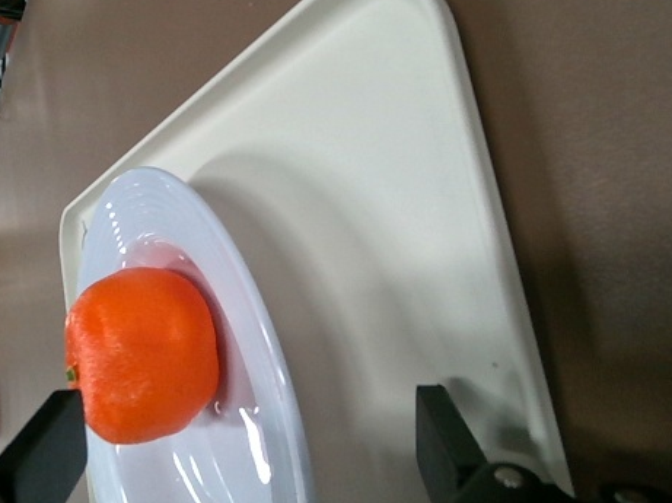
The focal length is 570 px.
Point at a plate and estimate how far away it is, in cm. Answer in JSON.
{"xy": [232, 476], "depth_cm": 25.0}
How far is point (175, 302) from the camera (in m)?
0.225
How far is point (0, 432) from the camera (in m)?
0.812
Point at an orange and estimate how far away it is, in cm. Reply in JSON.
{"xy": [142, 344], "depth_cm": 21.3}
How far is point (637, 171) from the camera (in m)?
0.117
